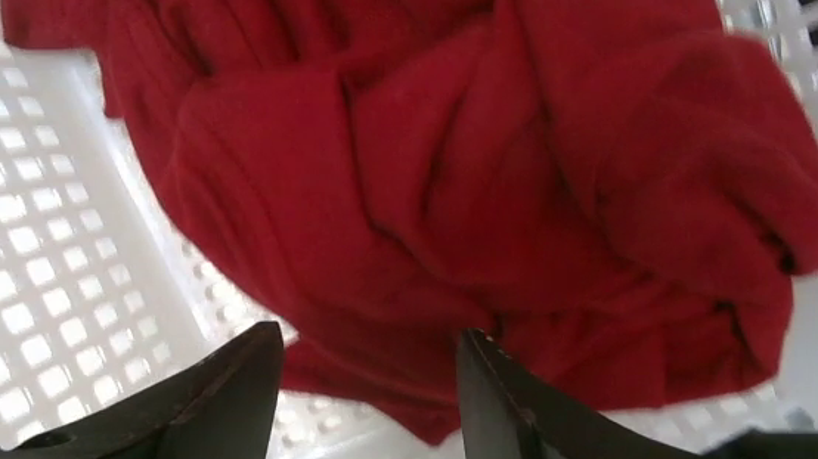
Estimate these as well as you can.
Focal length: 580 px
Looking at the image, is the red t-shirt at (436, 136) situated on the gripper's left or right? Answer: Right
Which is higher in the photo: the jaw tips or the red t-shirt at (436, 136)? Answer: The red t-shirt at (436, 136)
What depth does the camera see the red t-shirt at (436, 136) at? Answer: 6 in
